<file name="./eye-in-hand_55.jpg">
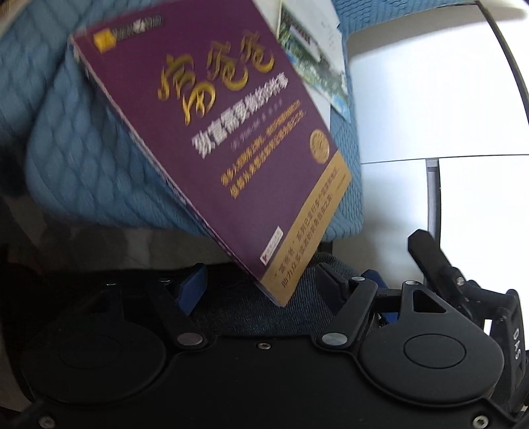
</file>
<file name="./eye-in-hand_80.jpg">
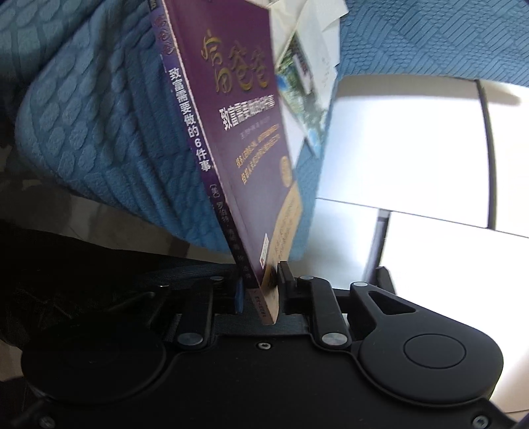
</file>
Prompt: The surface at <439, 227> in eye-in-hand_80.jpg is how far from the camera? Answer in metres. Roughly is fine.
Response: ~0.37 meters

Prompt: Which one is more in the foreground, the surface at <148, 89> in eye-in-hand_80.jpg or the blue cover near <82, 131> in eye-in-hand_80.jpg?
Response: The blue cover near <82, 131> in eye-in-hand_80.jpg

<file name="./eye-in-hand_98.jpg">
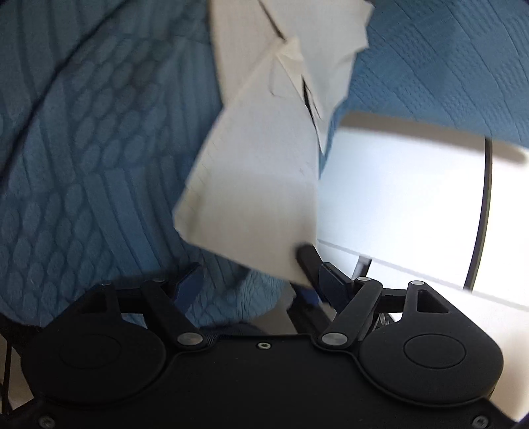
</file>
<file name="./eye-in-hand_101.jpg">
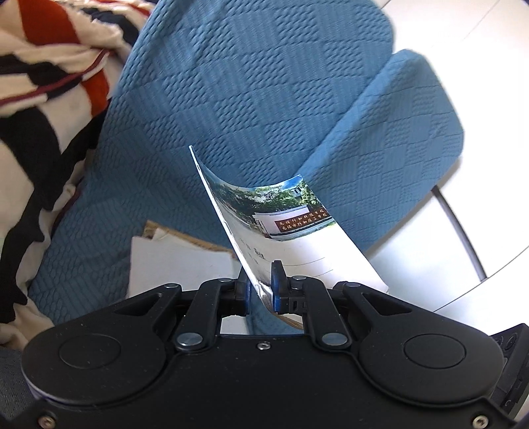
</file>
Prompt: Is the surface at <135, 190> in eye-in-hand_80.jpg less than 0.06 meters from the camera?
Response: Nope

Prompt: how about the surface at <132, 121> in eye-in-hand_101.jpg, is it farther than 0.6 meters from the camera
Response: Nope

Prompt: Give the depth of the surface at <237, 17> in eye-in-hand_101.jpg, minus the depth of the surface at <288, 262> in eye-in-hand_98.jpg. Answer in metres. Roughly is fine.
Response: 0.07 meters

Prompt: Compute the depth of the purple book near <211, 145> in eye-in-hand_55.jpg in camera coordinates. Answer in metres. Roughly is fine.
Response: ~0.13 meters

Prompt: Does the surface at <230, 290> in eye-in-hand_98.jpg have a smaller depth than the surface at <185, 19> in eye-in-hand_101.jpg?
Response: Yep

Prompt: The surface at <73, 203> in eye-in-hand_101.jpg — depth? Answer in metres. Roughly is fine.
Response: ~0.33 meters

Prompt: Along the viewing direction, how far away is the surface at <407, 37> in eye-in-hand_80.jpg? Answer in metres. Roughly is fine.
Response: ~0.29 meters

